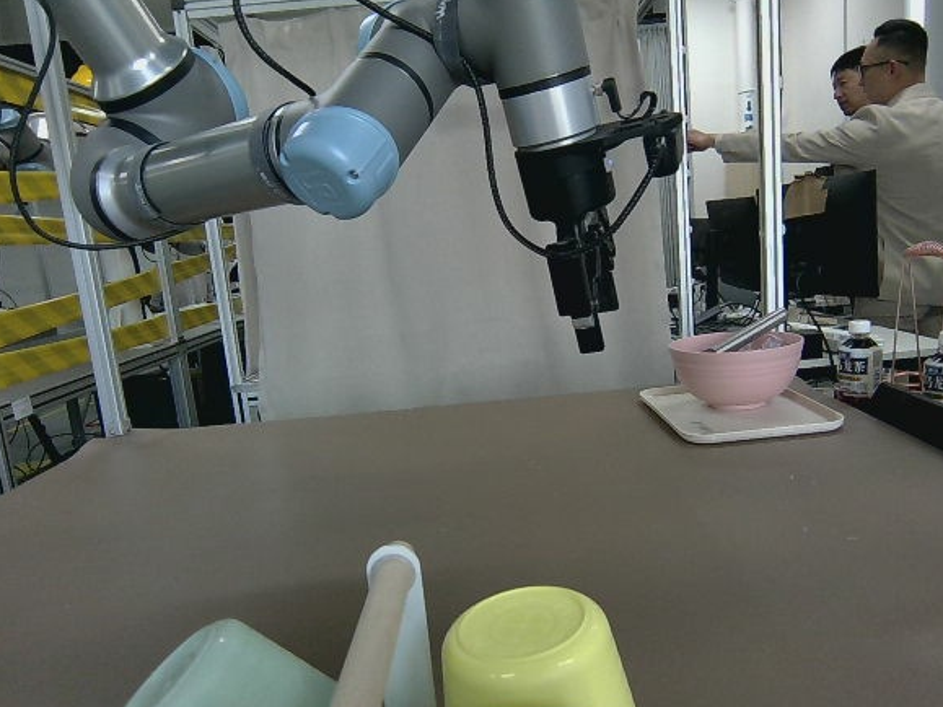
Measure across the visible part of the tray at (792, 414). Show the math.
Physical span: about 25.0 cm
Opposite edges: (656, 413), (842, 419)
Apparent span = sqrt((842 - 656)^2 + (419 - 413)^2) = 186 px
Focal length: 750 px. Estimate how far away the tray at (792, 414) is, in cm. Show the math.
Distance from the camera = focal length * physical span / apparent span = 750 * 25.0 / 186 = 100.8 cm
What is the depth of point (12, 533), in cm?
87.8
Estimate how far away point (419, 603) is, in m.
0.284
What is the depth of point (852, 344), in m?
1.145
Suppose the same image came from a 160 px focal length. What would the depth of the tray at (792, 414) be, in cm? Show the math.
Distance from the camera = focal length * physical span / apparent span = 160 * 25.0 / 186 = 21.5 cm
